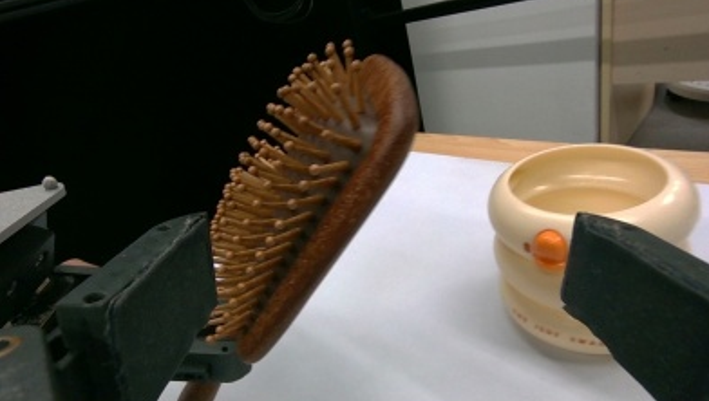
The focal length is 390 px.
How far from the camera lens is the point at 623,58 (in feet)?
3.969

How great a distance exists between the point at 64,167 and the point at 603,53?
161.3 centimetres

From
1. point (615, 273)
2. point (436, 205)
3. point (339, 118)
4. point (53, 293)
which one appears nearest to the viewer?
point (615, 273)

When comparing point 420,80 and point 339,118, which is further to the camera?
point 420,80

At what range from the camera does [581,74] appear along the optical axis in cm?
128.4

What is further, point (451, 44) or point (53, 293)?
point (451, 44)

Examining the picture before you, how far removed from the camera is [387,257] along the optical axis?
370 mm

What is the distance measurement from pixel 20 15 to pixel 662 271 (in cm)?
125.5

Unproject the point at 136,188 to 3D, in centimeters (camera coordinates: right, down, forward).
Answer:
(-66.4, -3.6, 118.6)

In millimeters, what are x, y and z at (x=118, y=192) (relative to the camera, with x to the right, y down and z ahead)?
(-700, -24, 1154)

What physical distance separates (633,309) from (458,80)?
1.636 meters

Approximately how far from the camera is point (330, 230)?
0.407 ft

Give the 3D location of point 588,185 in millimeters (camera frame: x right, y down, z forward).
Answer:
(145, -9, 243)

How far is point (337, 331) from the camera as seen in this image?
12.15 inches

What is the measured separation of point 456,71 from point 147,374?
166.0 centimetres

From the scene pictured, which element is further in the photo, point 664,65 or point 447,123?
point 447,123

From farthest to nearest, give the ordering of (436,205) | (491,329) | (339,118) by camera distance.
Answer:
(436,205), (491,329), (339,118)

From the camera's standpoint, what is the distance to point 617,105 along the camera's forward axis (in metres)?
1.347

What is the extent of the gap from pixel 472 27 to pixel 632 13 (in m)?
0.483

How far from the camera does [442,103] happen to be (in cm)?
170.1

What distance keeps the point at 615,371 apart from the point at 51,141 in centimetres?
126.4

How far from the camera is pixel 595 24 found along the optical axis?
118.6 cm

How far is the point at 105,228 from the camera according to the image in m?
1.150
